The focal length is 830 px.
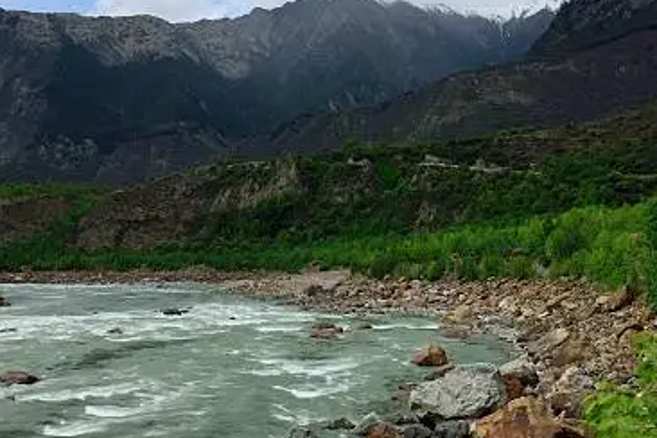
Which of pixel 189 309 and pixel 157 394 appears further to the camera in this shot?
pixel 189 309

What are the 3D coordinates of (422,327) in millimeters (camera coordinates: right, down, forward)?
(4587, 5322, 41459)

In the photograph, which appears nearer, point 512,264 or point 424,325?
point 424,325

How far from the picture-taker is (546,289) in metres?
46.7

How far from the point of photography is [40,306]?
188ft

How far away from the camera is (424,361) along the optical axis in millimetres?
29236

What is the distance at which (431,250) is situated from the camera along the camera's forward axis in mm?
66339

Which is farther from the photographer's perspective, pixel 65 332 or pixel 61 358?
pixel 65 332

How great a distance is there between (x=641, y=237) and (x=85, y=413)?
1041 inches

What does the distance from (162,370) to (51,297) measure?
135 ft

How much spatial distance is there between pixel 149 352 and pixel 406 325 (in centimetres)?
1417

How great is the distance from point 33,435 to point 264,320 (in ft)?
88.3

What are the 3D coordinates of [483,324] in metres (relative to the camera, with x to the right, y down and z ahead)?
(7.51, 5.10, 41.31)

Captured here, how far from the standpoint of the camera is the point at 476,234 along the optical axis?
219ft

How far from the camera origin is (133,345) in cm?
3592

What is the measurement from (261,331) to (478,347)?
37.8ft

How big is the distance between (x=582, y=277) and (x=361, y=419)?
28.2 meters

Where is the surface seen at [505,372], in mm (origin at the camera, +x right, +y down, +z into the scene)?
(4821, 4202, 23352)

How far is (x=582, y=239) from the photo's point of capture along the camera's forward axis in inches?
2014

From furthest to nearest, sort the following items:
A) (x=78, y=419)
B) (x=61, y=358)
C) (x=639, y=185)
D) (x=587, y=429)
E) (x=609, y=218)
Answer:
(x=639, y=185) → (x=609, y=218) → (x=61, y=358) → (x=78, y=419) → (x=587, y=429)

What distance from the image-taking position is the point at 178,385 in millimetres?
26337

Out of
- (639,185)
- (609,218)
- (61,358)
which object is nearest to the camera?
(61,358)

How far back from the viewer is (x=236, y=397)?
24156 millimetres
